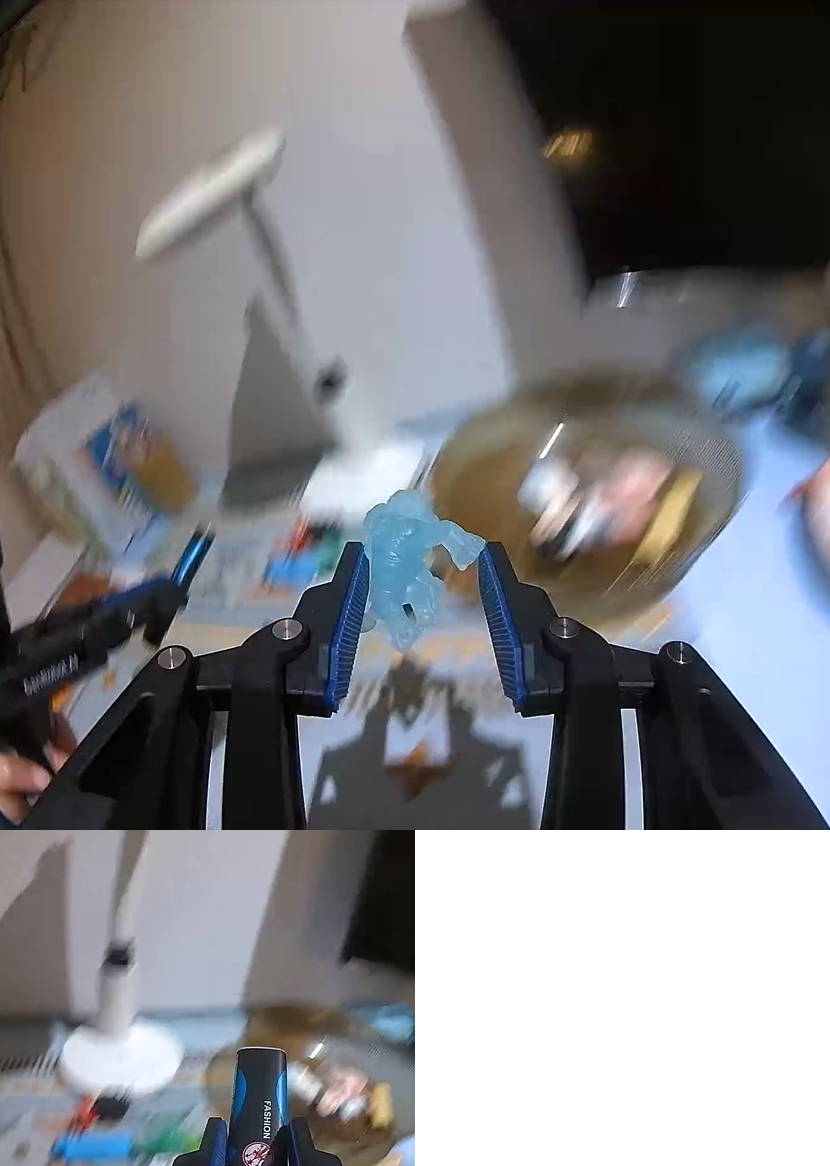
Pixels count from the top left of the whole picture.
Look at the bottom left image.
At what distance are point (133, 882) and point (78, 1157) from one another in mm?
288

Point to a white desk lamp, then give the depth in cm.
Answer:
(121, 1055), 39.4 cm

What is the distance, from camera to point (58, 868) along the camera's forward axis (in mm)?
371

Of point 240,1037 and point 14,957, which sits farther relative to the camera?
point 240,1037

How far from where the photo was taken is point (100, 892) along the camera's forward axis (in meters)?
0.404

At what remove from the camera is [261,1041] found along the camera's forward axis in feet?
1.437

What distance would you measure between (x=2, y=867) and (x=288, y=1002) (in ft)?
1.680

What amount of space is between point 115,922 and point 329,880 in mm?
337

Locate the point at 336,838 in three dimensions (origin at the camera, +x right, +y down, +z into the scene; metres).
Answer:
(0.193, -0.263, 0.446)

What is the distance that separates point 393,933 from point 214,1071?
0.336 meters

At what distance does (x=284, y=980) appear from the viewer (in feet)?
1.792

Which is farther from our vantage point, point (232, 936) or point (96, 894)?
point (232, 936)

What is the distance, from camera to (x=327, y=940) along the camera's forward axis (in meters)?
0.531

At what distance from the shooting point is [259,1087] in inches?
4.82

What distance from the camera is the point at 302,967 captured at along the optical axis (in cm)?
54.4

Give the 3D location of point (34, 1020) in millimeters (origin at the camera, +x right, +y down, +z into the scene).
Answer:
(-265, 26, 446)

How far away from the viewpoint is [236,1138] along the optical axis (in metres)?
0.110

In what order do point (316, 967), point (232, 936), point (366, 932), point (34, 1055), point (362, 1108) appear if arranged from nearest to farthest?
point (362, 1108) → point (34, 1055) → point (366, 932) → point (232, 936) → point (316, 967)
